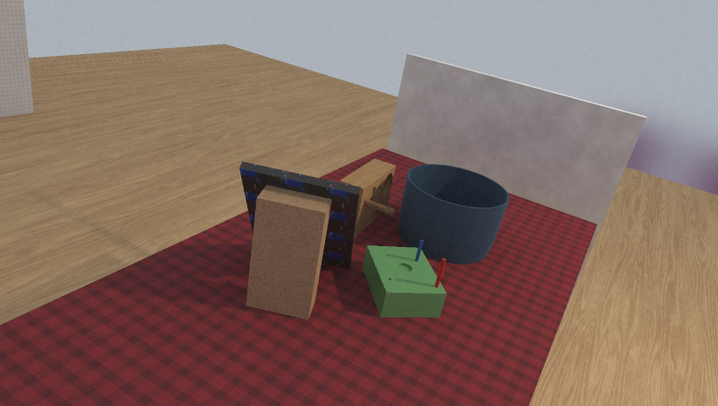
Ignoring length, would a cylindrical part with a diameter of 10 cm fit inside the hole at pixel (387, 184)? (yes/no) no
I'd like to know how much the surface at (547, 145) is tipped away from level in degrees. 90
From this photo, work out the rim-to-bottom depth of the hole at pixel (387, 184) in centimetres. 1
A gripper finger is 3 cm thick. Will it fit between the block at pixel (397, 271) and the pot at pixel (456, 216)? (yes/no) yes
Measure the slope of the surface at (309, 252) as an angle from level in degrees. 90
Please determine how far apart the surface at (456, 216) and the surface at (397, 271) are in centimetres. 18
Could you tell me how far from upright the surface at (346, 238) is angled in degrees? 32
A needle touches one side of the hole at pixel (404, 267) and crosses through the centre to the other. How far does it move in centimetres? 3
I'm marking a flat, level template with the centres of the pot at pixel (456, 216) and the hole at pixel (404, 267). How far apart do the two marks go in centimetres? 24
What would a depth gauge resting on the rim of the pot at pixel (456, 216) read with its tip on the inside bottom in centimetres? 12
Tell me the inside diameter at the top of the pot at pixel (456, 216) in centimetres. 20
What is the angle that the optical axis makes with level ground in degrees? 25
